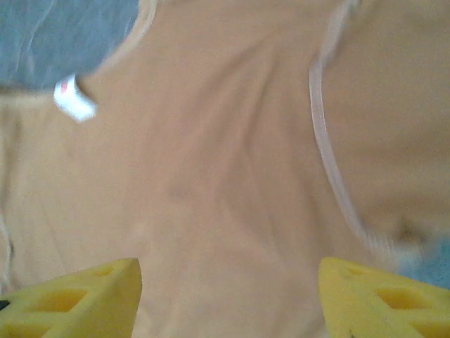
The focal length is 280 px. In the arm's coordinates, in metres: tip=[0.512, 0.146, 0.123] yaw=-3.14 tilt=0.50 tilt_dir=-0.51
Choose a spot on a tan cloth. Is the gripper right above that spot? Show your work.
Tan cloth: pixel (194, 175)
Spot straight below the gripper: (294, 190)
Gap right in the image: about -0.075 m
Gap up in the image: about 0.003 m
Image right, in the arm's axes = (cos(yaw), sin(yaw)) = (cos(-3.14), sin(-3.14)) = (-1.000, -0.002)
Image up, in the arm's axes = (-sin(yaw), cos(yaw)) = (0.002, -1.000)
Move = gap right * image right + gap up * image up = -0.075 * (-1.000, -0.002) + 0.003 * (0.002, -1.000) = (0.075, -0.003) m
New position = tip + move = (0.512, 0.146) + (0.075, -0.003) = (0.587, 0.143) m
Distance to move = sqrt(0.075^2 + (-0.003)^2) = 0.075 m
Lined up (within 0.02 m)? 0.075 >= 0.02, so no
